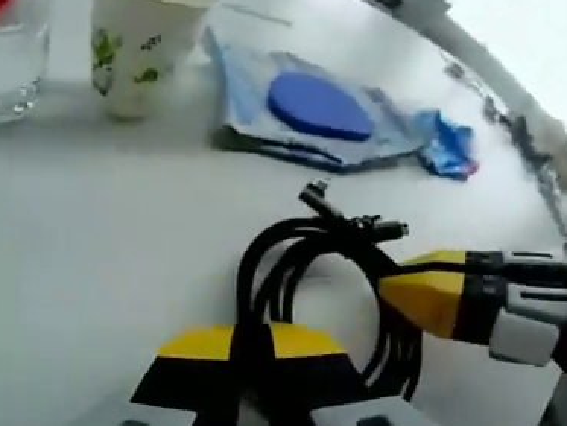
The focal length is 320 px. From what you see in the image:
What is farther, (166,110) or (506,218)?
(506,218)

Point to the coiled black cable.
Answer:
(324,286)

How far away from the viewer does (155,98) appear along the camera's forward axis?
0.168 metres

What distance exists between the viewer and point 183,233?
0.492 ft

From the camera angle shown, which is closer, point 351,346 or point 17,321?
point 17,321

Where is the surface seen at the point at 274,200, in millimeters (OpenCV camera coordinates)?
(-5, -8, 191)

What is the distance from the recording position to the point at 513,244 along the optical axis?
0.351 m

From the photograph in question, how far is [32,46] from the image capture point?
0.364 feet

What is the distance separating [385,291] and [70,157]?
0.584 feet

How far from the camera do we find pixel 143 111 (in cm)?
17.3

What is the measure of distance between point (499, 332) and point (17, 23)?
0.252 m

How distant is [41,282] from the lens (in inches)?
4.05

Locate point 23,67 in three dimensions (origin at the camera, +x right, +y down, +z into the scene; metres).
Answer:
(-0.134, -0.075, 0.114)

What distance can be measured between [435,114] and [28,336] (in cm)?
38.2

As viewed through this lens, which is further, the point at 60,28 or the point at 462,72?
the point at 462,72

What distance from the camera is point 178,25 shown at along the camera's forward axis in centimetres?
13.1

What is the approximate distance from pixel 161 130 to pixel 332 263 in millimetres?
129

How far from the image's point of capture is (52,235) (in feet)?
0.379
